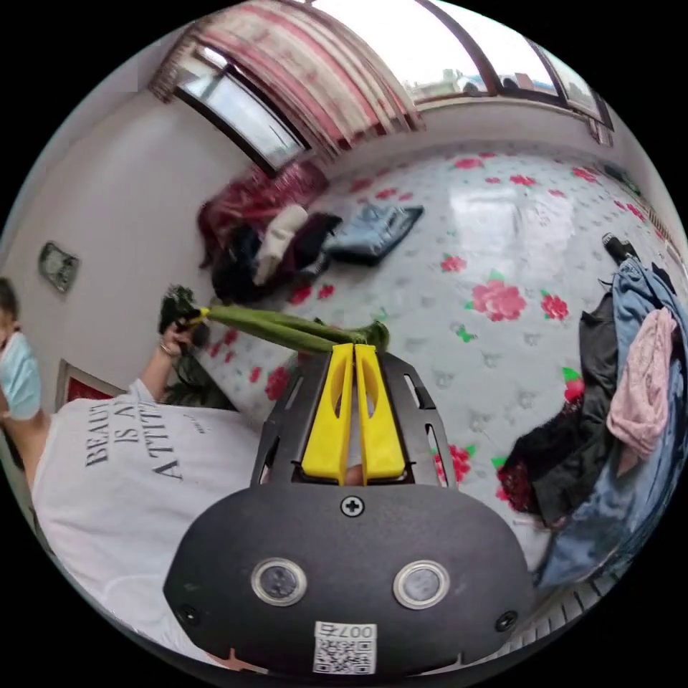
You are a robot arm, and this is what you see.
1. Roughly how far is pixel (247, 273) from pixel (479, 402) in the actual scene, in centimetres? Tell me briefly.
Straight line: 99.8 cm.
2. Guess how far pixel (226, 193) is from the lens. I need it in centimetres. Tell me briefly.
Approximately 108.2 cm.
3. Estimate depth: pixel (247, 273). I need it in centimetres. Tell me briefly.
The camera is 84.4 cm from pixel (247, 273).
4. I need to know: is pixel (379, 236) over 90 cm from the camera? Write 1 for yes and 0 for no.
0
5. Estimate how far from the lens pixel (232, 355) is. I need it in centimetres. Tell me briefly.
Estimated at 94.3 cm.
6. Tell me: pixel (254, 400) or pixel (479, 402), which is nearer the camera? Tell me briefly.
Pixel (479, 402) is closer to the camera.
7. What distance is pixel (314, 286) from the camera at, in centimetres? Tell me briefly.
Approximately 80.6 cm.
